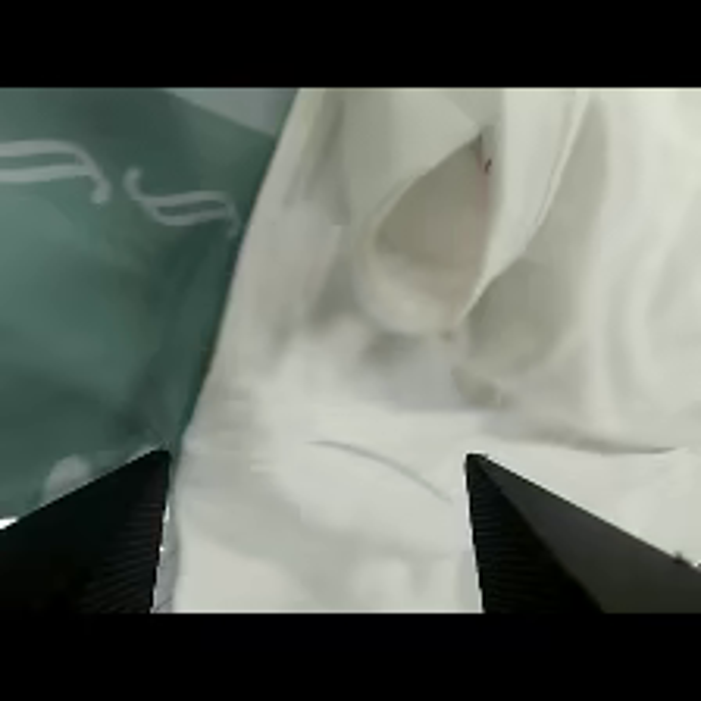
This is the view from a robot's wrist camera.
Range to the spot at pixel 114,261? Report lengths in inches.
Approx. 6.2 in.

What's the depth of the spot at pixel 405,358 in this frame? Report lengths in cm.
Approx. 24.6 cm.

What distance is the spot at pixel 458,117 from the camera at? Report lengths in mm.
Approx. 220 mm.

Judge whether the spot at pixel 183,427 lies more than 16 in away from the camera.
No.

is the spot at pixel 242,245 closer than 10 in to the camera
Yes.

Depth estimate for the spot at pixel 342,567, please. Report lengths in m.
Approx. 0.267 m.

